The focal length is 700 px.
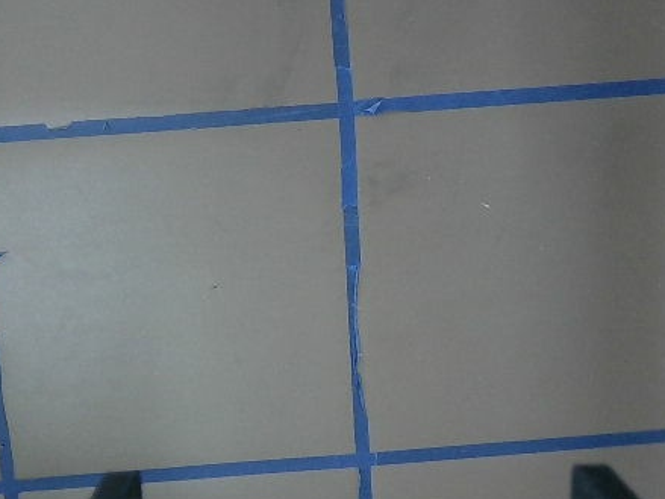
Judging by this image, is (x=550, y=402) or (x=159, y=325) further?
(x=550, y=402)

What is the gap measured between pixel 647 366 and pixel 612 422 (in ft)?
0.151

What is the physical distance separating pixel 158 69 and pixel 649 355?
1.244 ft

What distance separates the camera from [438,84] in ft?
1.463

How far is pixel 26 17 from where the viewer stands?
418 millimetres

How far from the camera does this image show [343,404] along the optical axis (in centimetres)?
48.6

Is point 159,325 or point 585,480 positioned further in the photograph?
point 159,325

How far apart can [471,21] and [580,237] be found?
158 mm

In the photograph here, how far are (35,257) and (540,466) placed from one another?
1.225 ft

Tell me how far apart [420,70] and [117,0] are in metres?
0.192

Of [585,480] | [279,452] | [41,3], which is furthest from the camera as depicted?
[279,452]

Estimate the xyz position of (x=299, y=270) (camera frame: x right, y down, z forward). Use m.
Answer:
(-0.022, 0.014, 0.464)

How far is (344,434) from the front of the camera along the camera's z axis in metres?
0.491

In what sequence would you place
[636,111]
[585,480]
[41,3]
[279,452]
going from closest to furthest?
[585,480] < [41,3] < [636,111] < [279,452]

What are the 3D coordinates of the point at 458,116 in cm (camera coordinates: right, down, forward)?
(8.0, -8.5, 45.1)

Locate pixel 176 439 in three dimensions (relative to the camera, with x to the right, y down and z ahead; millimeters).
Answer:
(-107, 130, 482)

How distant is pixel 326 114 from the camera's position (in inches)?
17.51

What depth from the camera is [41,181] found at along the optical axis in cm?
43.9

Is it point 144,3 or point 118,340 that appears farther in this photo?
point 118,340

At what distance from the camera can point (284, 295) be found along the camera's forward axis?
467mm

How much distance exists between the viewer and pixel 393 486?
501mm

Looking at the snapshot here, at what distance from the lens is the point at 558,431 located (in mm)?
502

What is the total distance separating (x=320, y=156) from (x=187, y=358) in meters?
0.162
